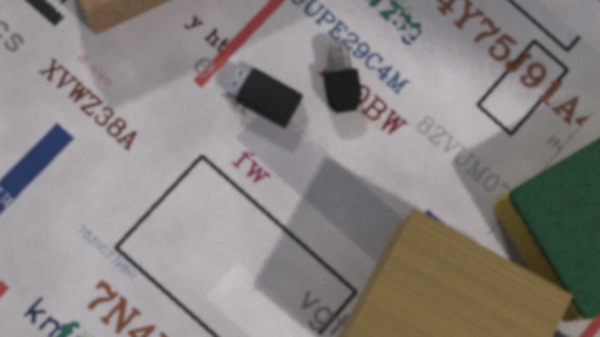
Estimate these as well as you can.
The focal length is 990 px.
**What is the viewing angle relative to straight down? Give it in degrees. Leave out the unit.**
11

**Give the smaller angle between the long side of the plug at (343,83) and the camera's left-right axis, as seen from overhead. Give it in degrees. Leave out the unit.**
81

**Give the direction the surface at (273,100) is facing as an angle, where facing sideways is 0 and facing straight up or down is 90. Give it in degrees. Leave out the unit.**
90

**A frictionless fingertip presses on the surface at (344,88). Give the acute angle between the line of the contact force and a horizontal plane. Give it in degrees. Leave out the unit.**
88

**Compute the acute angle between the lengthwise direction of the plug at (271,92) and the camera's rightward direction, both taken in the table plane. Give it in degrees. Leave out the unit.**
29

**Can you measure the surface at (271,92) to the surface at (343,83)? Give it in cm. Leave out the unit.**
3.5

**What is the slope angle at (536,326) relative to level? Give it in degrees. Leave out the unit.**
0

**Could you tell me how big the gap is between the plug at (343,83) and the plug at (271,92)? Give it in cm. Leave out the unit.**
1.1

